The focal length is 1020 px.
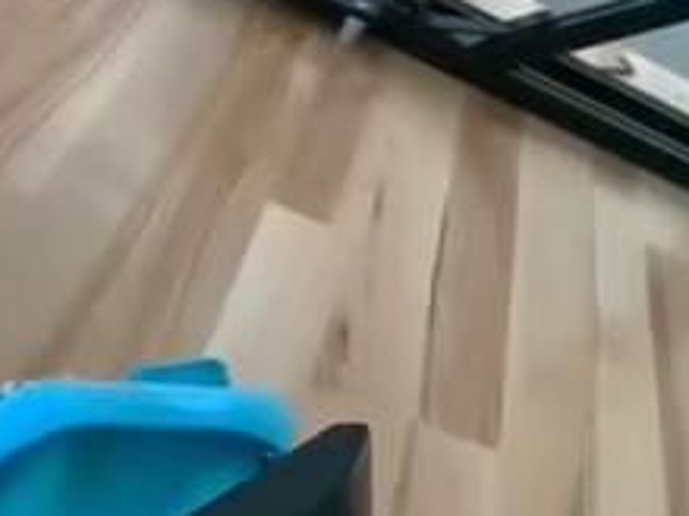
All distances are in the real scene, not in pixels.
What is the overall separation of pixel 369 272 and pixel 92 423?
0.754ft

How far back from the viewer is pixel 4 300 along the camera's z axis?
418mm

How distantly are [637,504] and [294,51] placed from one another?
0.343 m

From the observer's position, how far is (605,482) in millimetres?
463

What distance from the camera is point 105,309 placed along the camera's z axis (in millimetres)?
433

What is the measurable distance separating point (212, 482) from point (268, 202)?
8.18 inches

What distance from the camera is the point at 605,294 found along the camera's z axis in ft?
1.901

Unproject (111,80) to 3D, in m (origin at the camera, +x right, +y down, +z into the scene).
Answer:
(-0.114, -0.089, 0.548)

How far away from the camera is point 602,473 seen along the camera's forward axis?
0.468 metres

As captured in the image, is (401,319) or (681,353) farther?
(681,353)

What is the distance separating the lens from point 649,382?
21.01 inches

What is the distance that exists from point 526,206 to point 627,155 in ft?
0.447

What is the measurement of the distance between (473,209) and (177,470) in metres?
0.304

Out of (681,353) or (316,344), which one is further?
(681,353)

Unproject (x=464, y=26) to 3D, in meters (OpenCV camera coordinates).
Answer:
(0.081, -0.154, 0.683)

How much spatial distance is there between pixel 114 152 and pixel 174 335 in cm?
11.4

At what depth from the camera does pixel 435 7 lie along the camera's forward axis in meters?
0.707

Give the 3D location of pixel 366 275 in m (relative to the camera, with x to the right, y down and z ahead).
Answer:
(0.013, 0.009, 0.511)

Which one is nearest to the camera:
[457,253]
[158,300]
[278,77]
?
[158,300]

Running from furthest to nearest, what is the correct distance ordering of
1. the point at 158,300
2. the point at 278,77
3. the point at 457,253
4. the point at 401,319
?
the point at 278,77
the point at 457,253
the point at 401,319
the point at 158,300

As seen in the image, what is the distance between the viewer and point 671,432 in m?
0.509

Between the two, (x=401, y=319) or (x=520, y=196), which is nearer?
(x=401, y=319)

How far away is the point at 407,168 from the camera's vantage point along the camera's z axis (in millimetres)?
595
